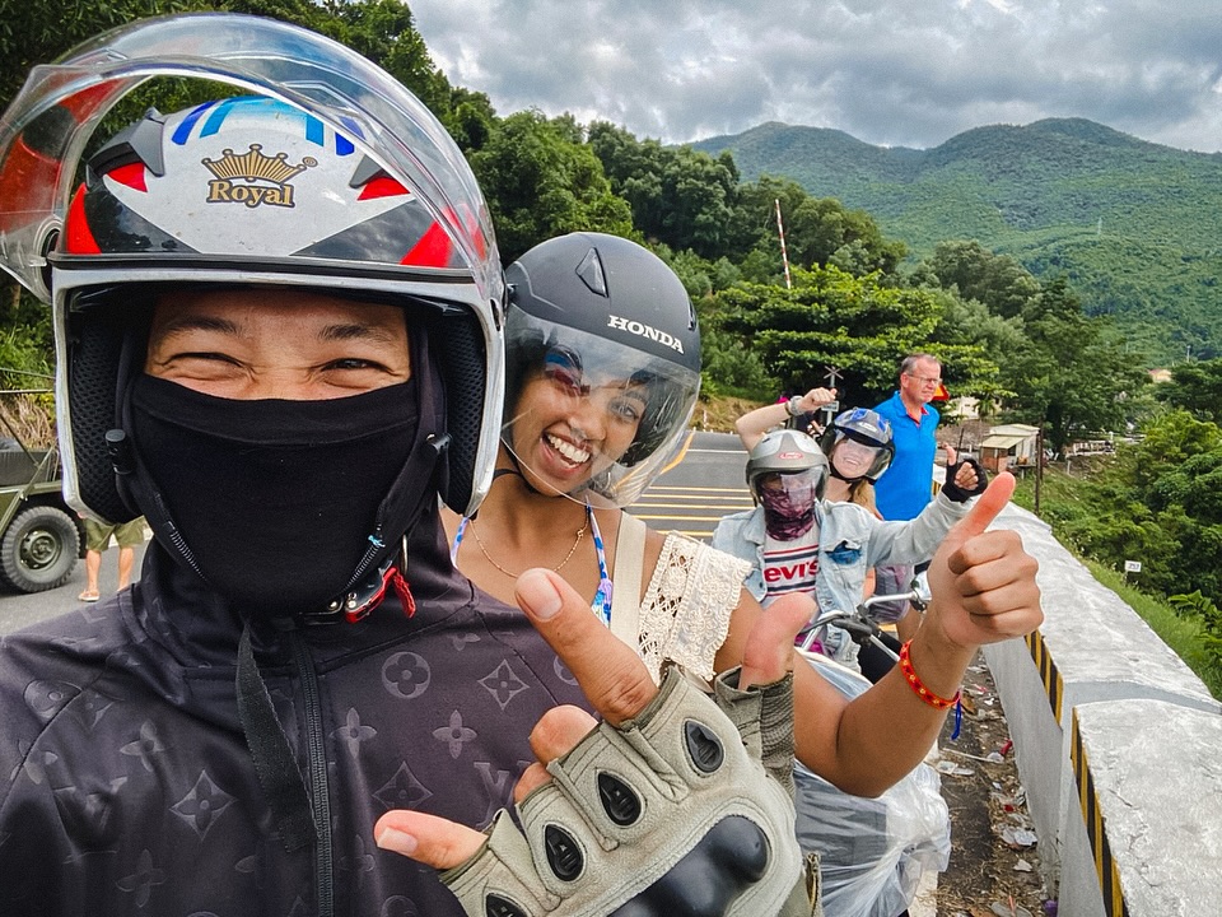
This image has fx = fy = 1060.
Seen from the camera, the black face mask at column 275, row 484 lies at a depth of 692 mm.
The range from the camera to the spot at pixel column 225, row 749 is 685 mm.
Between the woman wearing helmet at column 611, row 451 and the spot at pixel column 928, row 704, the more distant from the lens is the woman wearing helmet at column 611, row 451.
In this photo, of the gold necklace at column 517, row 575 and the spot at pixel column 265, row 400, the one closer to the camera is the spot at pixel column 265, row 400.
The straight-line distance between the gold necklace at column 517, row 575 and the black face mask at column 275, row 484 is 404 mm.
